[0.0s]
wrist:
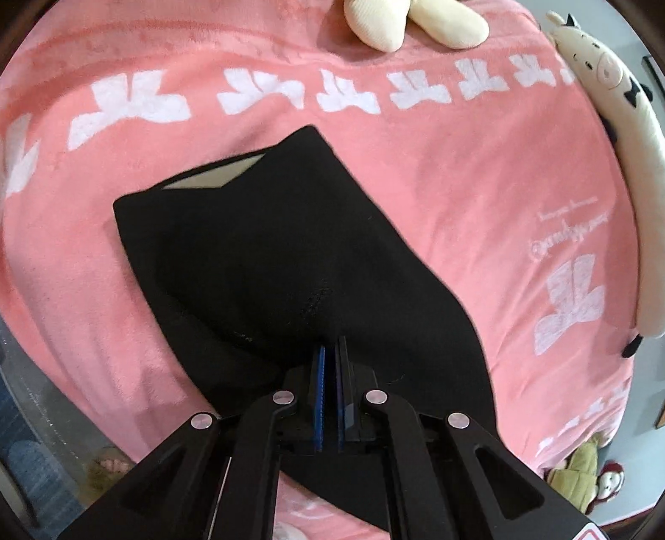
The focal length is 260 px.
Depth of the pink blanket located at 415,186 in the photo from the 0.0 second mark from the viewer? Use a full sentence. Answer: The pink blanket located at 415,186 in the photo from the 0.0 second mark appears at a camera distance of 35.7 centimetres.
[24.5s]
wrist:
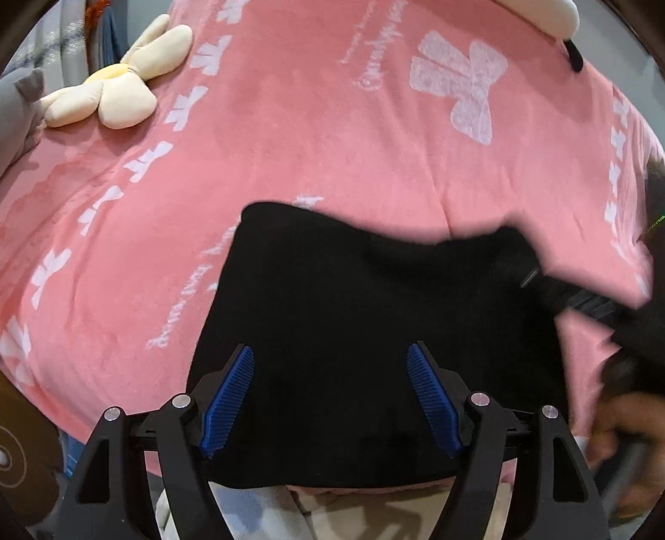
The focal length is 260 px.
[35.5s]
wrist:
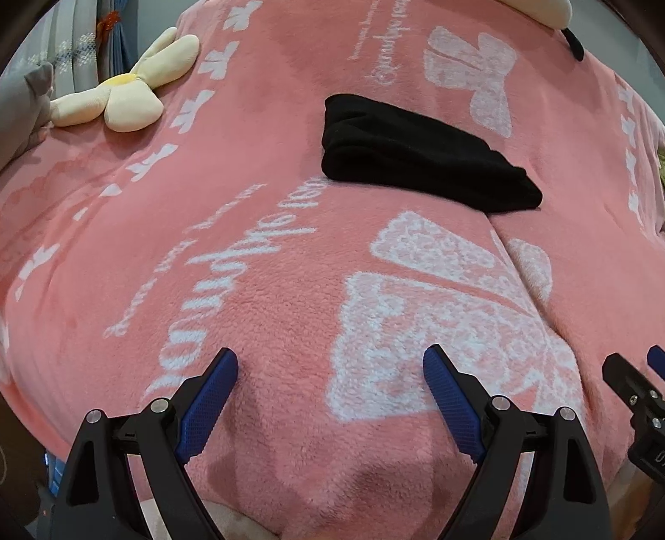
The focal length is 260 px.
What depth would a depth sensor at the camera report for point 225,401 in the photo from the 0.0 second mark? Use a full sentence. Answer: The estimated depth of point 225,401 in the photo from the 0.0 second mark from the camera is 12.7 centimetres.
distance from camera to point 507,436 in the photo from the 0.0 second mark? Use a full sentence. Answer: In camera coordinates, point 507,436 in the photo from the 0.0 second mark has a depth of 39.8 centimetres.
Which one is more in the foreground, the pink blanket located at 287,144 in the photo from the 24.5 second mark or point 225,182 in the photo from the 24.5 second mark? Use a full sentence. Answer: Comparing the pink blanket located at 287,144 in the photo from the 24.5 second mark and point 225,182 in the photo from the 24.5 second mark, the smaller distance from the camera belongs to point 225,182 in the photo from the 24.5 second mark.
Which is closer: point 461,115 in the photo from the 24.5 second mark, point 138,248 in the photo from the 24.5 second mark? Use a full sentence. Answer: Between point 461,115 in the photo from the 24.5 second mark and point 138,248 in the photo from the 24.5 second mark, the one that comes first in depth is point 138,248 in the photo from the 24.5 second mark.
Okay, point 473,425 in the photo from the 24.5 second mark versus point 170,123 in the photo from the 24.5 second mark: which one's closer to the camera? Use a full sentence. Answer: Of point 473,425 in the photo from the 24.5 second mark and point 170,123 in the photo from the 24.5 second mark, the one in front from the camera's view is point 473,425 in the photo from the 24.5 second mark.
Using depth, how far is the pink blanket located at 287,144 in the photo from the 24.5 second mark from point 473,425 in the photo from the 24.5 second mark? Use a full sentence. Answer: Measured in 3D, the distance from the pink blanket located at 287,144 in the photo from the 24.5 second mark to point 473,425 in the photo from the 24.5 second mark is 45.0 centimetres.
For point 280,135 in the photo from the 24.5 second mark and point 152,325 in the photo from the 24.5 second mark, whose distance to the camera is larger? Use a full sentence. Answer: Comparing how far point 280,135 in the photo from the 24.5 second mark and point 152,325 in the photo from the 24.5 second mark are from the camera, the farther is point 280,135 in the photo from the 24.5 second mark.
